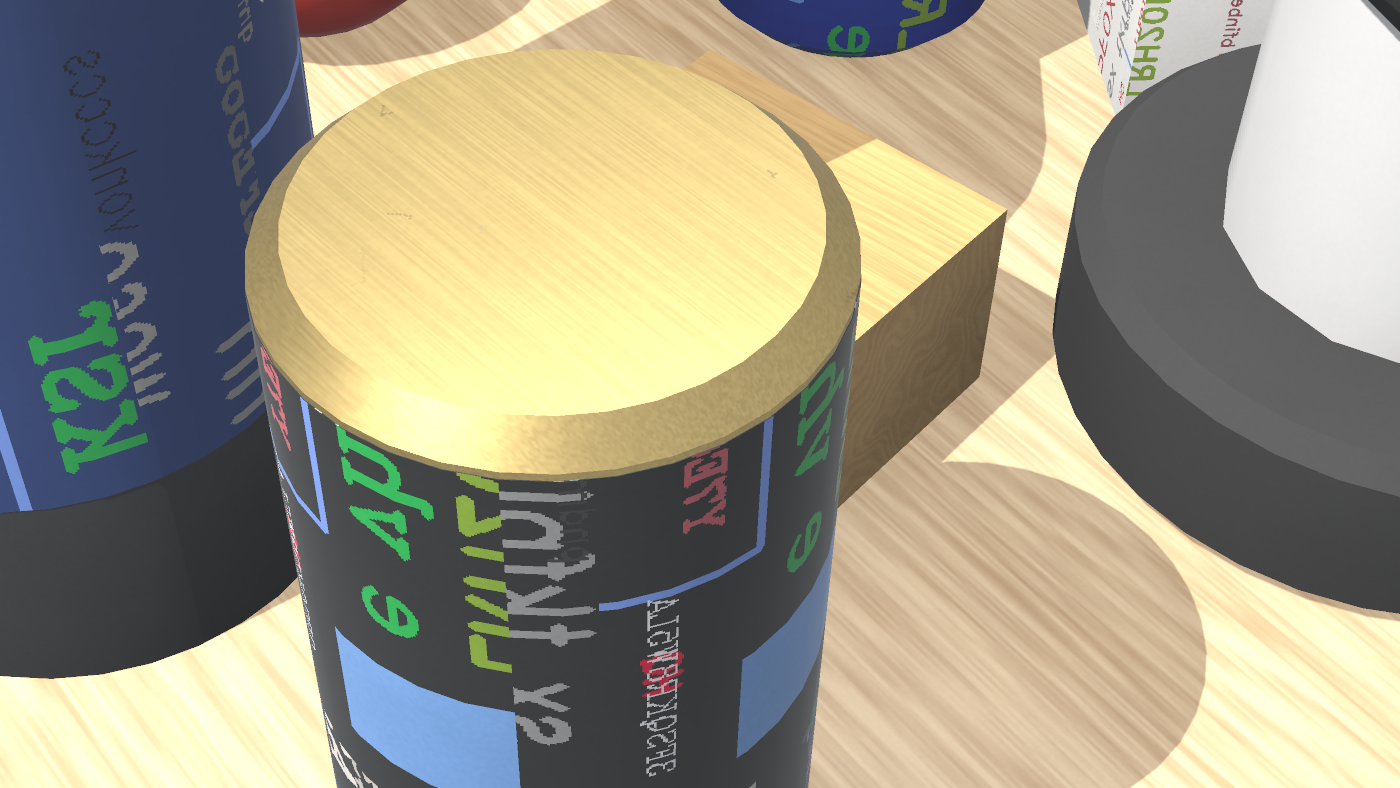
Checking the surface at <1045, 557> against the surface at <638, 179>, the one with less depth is the surface at <638, 179>.
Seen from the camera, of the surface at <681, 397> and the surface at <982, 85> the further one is the surface at <982, 85>.
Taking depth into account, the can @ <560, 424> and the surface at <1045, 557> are 6.5 in apart.
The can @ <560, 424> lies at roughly 8.1 in from the camera.
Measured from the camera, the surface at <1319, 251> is 13.1 in away.
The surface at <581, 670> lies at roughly 9.0 in from the camera.
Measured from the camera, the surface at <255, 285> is 8.7 in away.
